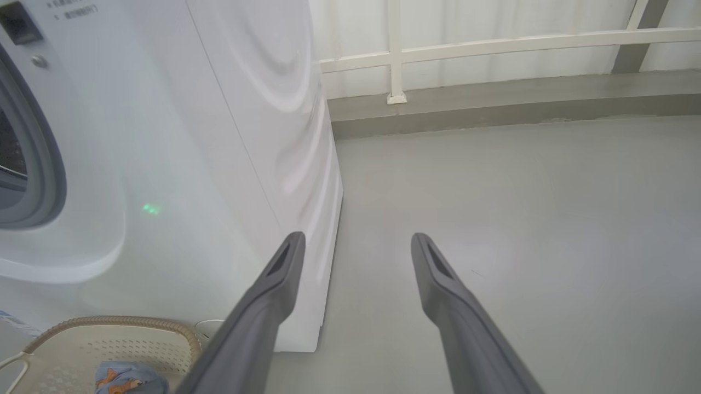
Which is closer: the washing machine at [219, 137], the white railing at [492, 43]? Answer: Should be the washing machine.
Please give distance of the washing machine at [219, 137] from the white railing at [492, 43]. Answer: About 106.2 cm.
which is nearer, the point at [426, 274] or the point at [407, 221] Answer: Going with the point at [426, 274].
please estimate depth for the point at [641, 99] Answer: Somewhere near 82.5 cm.
Does the camera see the point at [80, 87] at a greater distance than the point at [507, 40]? Return a boolean. Answer: False
Which has the larger distance to the camera, the point at [628, 171] or the point at [53, 345]? Answer: The farther one is the point at [628, 171].
